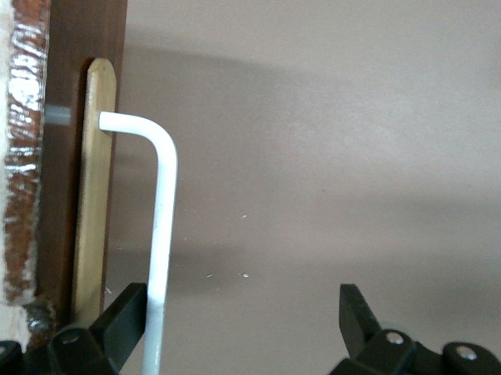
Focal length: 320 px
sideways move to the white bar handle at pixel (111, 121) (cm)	5.0 left
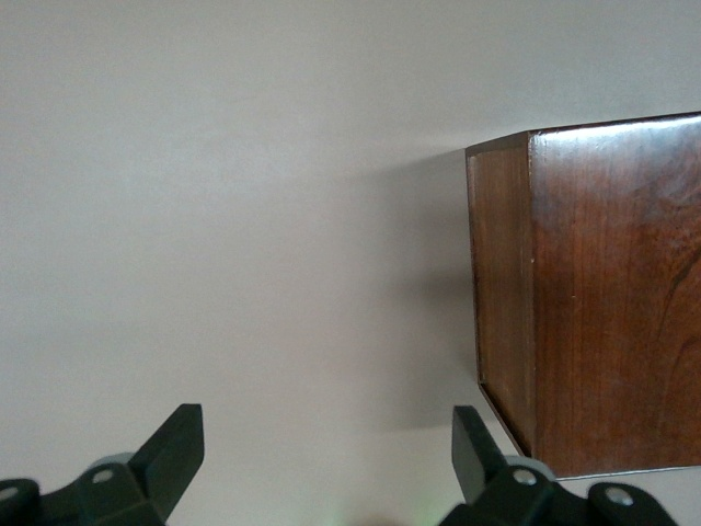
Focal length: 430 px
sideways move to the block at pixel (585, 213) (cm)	21.4 right
